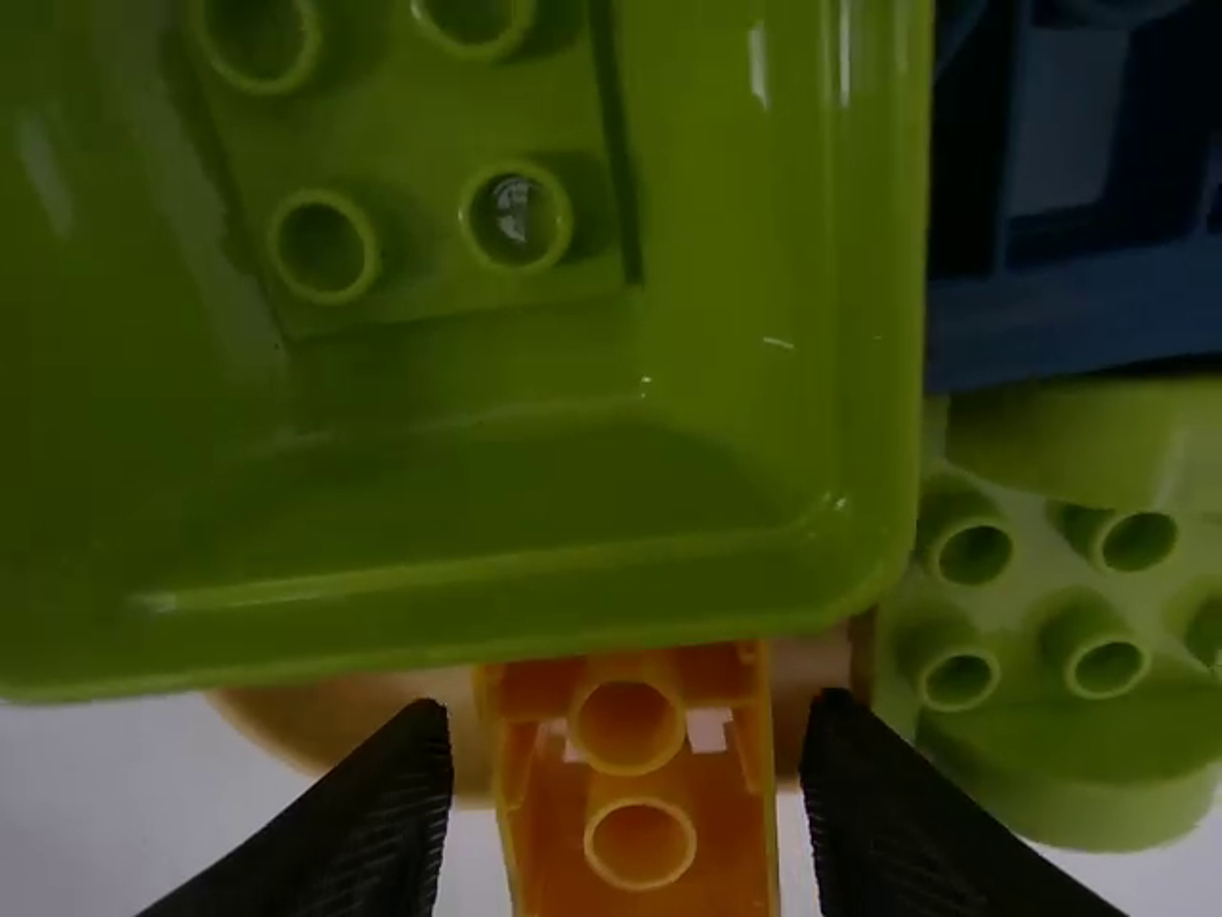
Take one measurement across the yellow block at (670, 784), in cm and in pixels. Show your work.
Real span: about 2.9 cm
Endpoints: (495, 797), (771, 778)
Span in the image = sqrt((771 - 495)^2 + (797 - 778)^2) = 277 px
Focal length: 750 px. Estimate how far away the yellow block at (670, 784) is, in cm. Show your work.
Depth = focal length * real span / span in the image = 750 * 2.9 / 277 = 7.9 cm
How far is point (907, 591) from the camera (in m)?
0.074
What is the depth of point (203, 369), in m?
0.062
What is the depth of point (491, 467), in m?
0.064
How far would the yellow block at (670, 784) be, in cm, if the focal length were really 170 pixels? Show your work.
Depth = focal length * real span / span in the image = 170 * 2.9 / 277 = 1.8 cm
